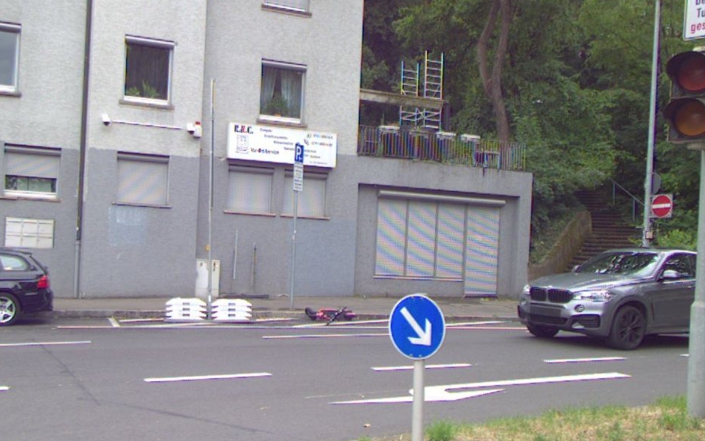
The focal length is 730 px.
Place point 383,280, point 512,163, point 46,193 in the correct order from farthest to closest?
1. point 512,163
2. point 383,280
3. point 46,193

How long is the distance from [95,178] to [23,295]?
4810 mm

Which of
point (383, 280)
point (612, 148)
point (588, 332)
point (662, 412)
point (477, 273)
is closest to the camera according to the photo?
point (662, 412)

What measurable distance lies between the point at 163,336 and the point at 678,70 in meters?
7.56

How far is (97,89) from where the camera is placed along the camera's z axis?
675 inches

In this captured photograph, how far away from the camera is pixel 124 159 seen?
17700 millimetres

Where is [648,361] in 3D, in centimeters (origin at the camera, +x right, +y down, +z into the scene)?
(411, 193, 1126)

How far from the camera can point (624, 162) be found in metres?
32.2

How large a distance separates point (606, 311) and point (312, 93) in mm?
10183

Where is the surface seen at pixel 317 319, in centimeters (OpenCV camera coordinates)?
(-73, 190, 1471)

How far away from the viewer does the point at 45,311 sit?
570 inches

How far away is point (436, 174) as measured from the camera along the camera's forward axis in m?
22.6

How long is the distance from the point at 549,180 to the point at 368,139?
9547mm

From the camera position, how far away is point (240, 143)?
19.3 m

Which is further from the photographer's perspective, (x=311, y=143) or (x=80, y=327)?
(x=311, y=143)

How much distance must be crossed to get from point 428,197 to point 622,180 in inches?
519

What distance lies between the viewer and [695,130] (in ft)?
22.2

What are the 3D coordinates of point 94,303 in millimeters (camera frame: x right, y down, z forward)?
(-5597, 1724, 15240)

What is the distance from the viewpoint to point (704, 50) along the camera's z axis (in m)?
6.76

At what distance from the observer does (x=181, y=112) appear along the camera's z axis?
18.3m

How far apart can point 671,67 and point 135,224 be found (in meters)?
13.4

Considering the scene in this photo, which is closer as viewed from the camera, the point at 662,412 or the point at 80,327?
the point at 662,412

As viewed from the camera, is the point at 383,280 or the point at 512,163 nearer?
the point at 383,280
